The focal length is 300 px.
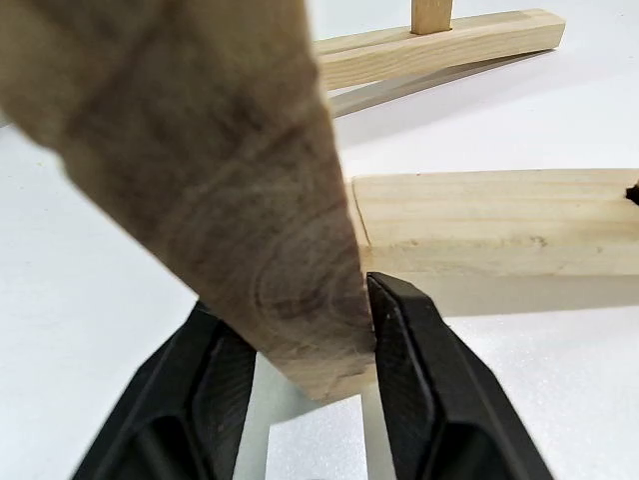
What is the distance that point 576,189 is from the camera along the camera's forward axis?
10.9cm

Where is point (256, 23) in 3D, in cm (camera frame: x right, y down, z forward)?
(-0.7, -2.7, 3.6)

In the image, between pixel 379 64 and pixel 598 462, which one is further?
pixel 379 64

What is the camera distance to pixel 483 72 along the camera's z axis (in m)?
0.228

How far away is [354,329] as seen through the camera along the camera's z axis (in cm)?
7.3

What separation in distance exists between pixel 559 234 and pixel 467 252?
0.030 m

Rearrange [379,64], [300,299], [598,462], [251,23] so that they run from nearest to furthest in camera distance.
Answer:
[251,23], [300,299], [598,462], [379,64]

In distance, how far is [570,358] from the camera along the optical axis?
10.2 centimetres

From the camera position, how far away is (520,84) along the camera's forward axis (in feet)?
0.691

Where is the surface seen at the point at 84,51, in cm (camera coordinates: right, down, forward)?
(-2.8, -2.4, 3.5)

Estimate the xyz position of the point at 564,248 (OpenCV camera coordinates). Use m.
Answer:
(0.078, -0.003, 0.096)

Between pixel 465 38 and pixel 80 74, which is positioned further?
pixel 465 38

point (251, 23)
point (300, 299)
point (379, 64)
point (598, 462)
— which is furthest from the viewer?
point (379, 64)

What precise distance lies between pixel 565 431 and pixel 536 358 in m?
0.022

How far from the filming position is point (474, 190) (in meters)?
0.112

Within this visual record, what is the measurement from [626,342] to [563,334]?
1.9 cm

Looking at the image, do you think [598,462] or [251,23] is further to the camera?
[598,462]

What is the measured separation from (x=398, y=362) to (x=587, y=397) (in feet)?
0.247

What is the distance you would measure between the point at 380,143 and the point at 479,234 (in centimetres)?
11.3

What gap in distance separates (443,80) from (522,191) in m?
0.164

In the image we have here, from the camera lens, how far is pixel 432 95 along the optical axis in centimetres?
21.8

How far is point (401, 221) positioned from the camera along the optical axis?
103 millimetres

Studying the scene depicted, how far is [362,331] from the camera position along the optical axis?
7.5 cm
